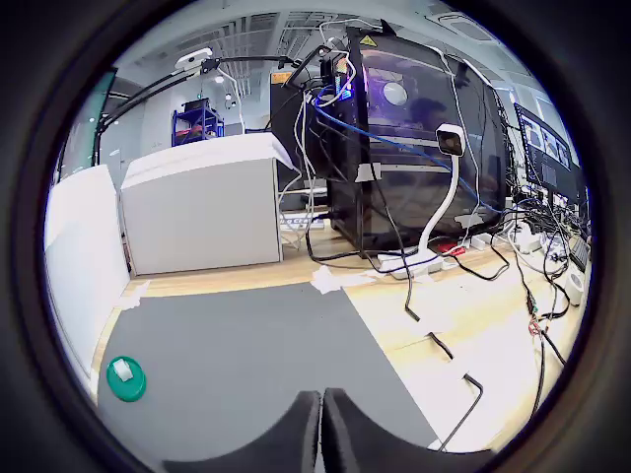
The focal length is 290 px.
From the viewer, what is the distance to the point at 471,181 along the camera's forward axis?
523 mm

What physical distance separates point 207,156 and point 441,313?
45.8 cm

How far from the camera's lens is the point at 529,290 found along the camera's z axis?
0.315m

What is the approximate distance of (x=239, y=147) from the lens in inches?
18.13

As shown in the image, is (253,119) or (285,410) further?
(253,119)

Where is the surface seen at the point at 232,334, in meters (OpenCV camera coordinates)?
(-0.107, 0.112, 0.316)

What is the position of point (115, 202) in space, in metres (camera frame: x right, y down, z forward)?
(-0.412, -0.085, 0.388)

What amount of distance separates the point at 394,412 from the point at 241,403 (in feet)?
0.466

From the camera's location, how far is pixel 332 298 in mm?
394

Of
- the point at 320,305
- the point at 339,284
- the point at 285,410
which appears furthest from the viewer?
the point at 339,284

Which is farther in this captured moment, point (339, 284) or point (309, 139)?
point (309, 139)

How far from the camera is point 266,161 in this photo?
0.449 metres

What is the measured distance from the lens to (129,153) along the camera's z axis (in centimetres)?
323.9

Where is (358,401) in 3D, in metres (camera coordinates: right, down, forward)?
(0.036, 0.144, 0.211)

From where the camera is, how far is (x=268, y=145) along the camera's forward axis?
1.539 feet

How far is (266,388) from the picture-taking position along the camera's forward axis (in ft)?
0.757

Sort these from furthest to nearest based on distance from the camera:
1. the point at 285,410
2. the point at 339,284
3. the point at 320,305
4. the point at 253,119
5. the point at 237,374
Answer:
the point at 253,119
the point at 339,284
the point at 320,305
the point at 237,374
the point at 285,410

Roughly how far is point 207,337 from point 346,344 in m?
0.171

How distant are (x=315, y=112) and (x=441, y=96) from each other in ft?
0.931

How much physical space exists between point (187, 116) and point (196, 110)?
0.210m

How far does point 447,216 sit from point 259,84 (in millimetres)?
5318

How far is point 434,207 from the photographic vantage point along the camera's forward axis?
0.531 m

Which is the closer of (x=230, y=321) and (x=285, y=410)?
(x=285, y=410)
